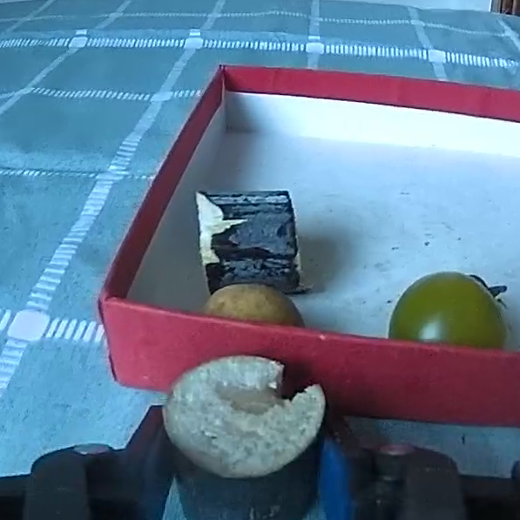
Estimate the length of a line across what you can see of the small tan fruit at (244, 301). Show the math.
Real span ≈ 2.5 cm
Opposite edges: (209, 297), (297, 309)
Span in pixels = sqrt((297 - 209)^2 + (309 - 297)^2) = 89 px
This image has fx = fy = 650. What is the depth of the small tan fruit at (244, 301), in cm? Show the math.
Depth = focal length * real span / span in pixels = 650 * 2.5 / 89 = 18.3 cm
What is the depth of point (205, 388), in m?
0.132
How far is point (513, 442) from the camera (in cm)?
17.4
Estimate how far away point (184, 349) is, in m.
0.173
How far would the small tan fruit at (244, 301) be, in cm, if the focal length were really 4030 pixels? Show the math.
Depth = focal length * real span / span in pixels = 4030 * 2.5 / 89 = 113.2 cm
